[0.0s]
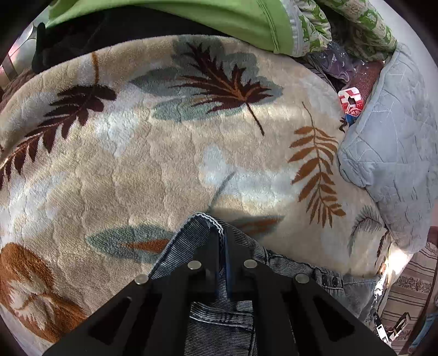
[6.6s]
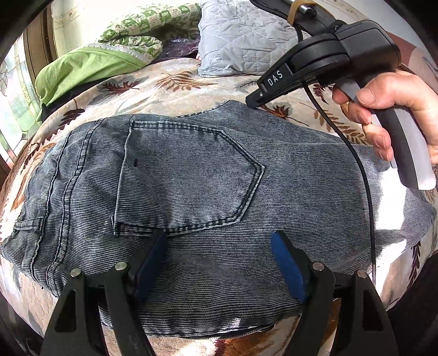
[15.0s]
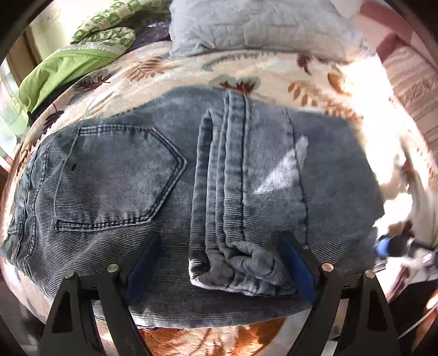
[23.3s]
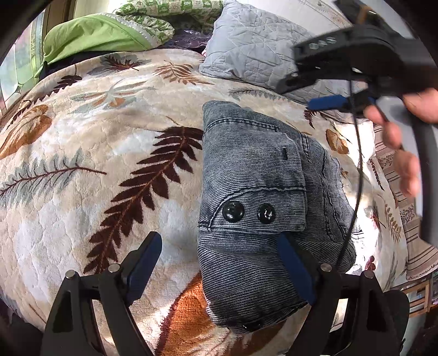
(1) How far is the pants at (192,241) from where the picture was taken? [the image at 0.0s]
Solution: 118 mm
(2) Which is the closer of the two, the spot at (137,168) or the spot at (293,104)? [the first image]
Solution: The spot at (137,168)
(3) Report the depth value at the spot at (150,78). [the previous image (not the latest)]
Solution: 264 mm
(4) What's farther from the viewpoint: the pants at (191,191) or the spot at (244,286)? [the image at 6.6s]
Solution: The pants at (191,191)
